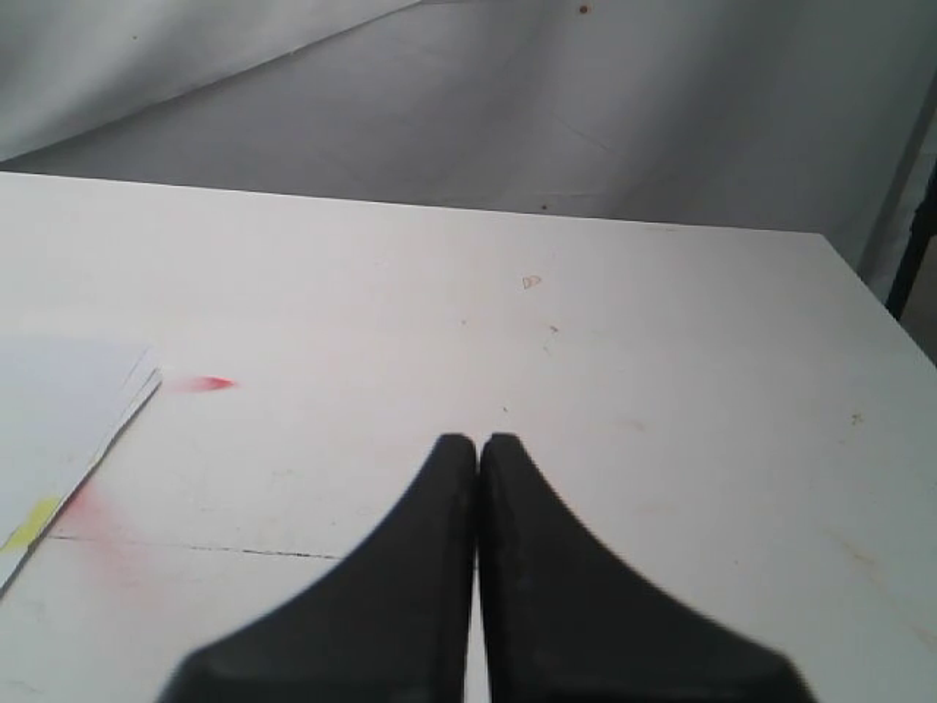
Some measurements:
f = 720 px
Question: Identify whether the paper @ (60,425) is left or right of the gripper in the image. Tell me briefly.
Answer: The side of the gripper that the paper @ (60,425) is on is the left.

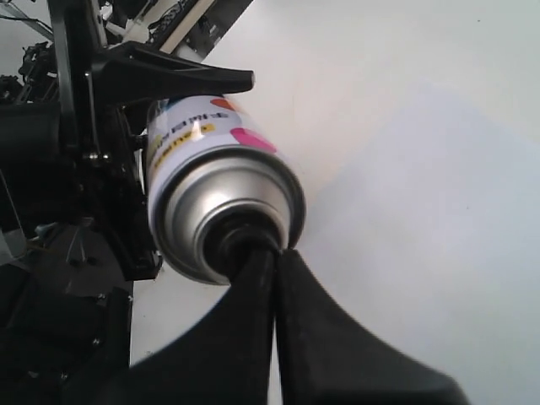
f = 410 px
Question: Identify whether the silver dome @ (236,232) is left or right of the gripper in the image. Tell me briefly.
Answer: The side of the gripper that the silver dome @ (236,232) is on is the left.

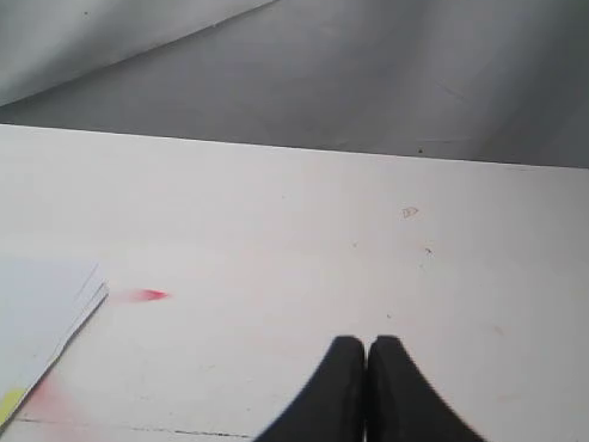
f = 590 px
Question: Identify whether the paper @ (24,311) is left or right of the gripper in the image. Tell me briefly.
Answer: The side of the gripper that the paper @ (24,311) is on is the left.

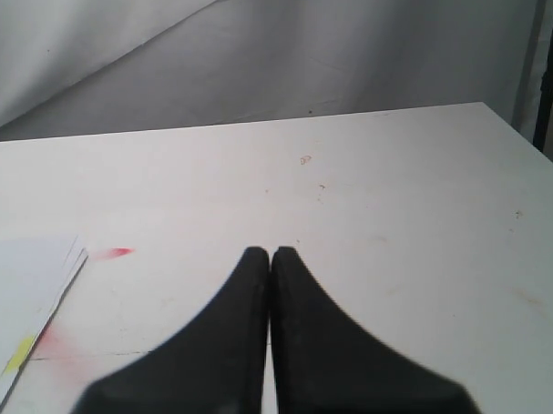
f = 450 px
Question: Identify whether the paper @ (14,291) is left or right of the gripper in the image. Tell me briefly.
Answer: The side of the gripper that the paper @ (14,291) is on is the left.

